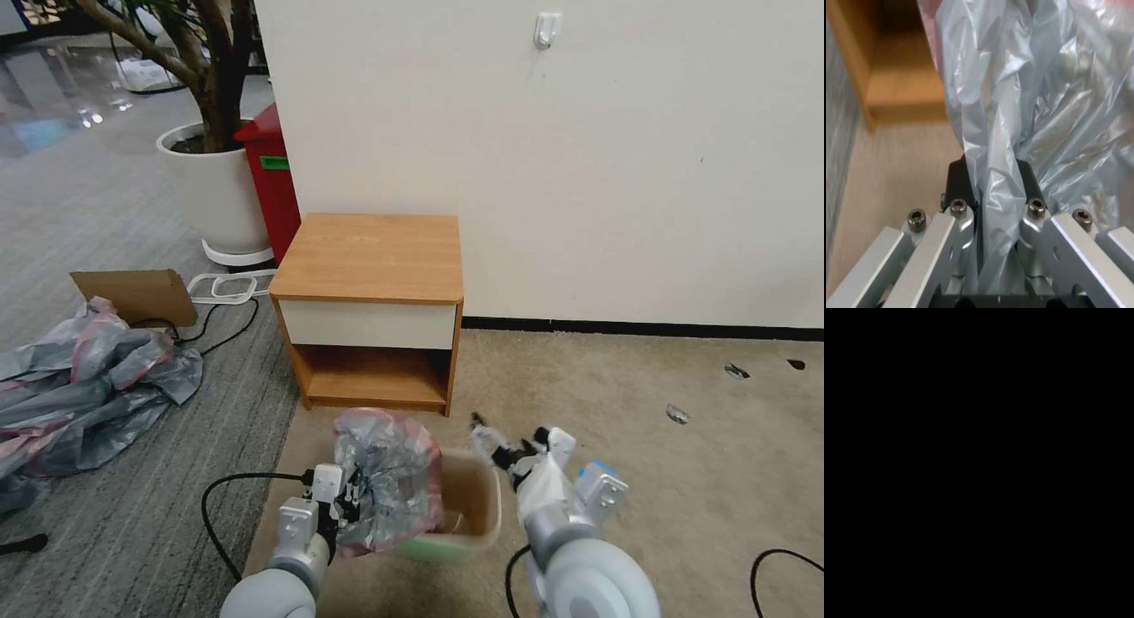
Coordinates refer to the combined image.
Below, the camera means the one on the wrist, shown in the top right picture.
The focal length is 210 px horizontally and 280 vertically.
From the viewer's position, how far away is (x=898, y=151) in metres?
0.438

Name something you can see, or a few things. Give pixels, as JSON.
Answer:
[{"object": "film", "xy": [1001, 171]}]

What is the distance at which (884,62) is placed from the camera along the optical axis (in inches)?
18.26

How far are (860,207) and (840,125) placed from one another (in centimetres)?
17.7

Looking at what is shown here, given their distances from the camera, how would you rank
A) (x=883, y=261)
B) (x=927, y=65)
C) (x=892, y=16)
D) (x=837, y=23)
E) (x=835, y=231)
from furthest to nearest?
(x=892, y=16)
(x=927, y=65)
(x=835, y=231)
(x=837, y=23)
(x=883, y=261)

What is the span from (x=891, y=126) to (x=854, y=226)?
18.1cm

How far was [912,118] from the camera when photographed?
0.454 meters

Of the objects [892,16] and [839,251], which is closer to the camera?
[839,251]

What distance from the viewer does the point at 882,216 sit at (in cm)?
37.0

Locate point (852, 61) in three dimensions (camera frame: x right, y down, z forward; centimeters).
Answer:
(-22.4, -12.1, 34.8)

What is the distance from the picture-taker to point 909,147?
1.460 feet

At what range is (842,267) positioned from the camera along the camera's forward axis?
32.3 cm

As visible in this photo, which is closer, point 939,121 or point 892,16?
point 939,121

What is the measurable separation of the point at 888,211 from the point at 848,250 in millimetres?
79

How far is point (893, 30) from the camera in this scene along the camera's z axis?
20.65 inches

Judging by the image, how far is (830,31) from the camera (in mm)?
614

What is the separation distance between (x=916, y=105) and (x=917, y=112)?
19 millimetres

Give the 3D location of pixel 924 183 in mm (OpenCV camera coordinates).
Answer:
(-111, 44, 411)
